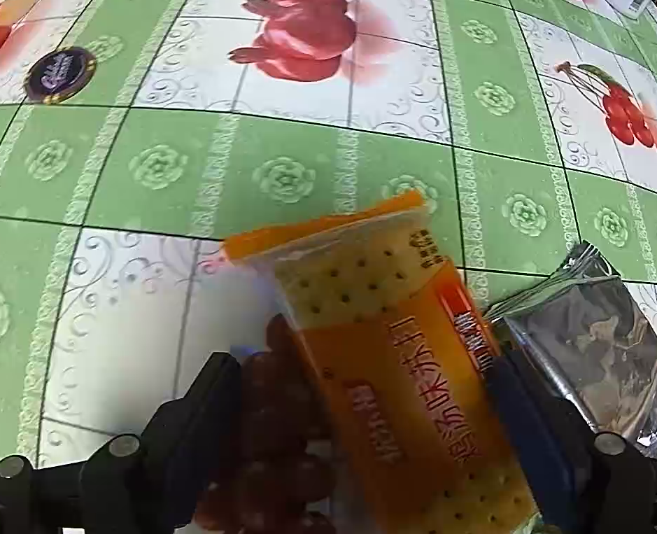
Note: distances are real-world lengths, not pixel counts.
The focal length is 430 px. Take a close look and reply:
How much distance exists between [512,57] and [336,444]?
8.65 inches

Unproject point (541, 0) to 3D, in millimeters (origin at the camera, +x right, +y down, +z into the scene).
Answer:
(159, -202, 252)

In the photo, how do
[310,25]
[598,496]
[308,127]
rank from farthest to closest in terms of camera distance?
[310,25] > [308,127] > [598,496]

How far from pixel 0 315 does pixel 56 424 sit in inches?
1.75

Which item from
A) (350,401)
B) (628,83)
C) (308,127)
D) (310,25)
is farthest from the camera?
(628,83)

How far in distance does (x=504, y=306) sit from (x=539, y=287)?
0.060ft

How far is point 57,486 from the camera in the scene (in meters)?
0.07

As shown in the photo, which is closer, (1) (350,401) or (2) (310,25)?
(1) (350,401)

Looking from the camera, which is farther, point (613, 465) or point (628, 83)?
point (628, 83)

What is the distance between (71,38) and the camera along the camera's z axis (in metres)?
0.17

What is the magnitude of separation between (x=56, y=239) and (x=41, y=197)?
0.070ft

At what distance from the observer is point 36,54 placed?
16.6 centimetres

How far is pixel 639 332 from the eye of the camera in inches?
4.90

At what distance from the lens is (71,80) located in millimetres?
161

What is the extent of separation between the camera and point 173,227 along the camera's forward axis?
14.2cm

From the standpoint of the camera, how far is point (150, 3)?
0.618ft

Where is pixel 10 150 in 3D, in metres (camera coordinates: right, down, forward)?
(-0.139, -0.047, 0.144)

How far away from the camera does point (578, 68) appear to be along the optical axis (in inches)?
8.71

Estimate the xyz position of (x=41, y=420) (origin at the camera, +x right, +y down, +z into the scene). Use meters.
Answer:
(-0.093, 0.050, 0.110)

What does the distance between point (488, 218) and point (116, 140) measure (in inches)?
6.01

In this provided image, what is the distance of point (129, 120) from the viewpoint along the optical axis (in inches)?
6.19

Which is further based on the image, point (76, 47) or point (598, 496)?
point (76, 47)

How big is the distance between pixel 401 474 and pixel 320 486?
0.091 feet
